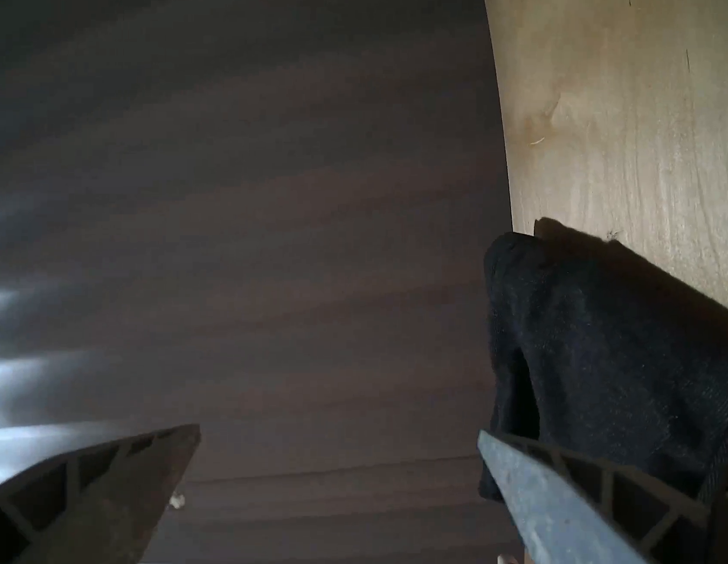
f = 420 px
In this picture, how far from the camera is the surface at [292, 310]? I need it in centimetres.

roughly 100.9 cm

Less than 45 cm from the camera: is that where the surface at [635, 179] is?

yes

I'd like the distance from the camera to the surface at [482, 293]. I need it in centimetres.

roughly 98.3 cm

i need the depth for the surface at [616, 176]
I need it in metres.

roughly 0.237 m

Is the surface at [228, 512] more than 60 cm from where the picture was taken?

yes

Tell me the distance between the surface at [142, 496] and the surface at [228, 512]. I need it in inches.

roughly 52.2 in

